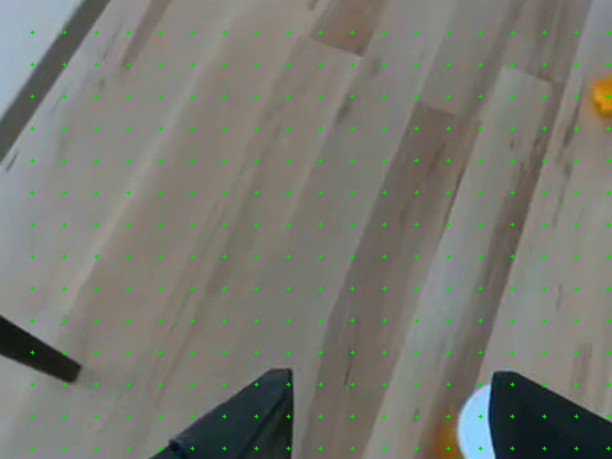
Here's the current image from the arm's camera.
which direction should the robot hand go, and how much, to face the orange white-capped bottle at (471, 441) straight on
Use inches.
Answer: right by 1.6, down by 3.5
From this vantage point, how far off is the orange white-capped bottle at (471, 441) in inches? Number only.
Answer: 9.9
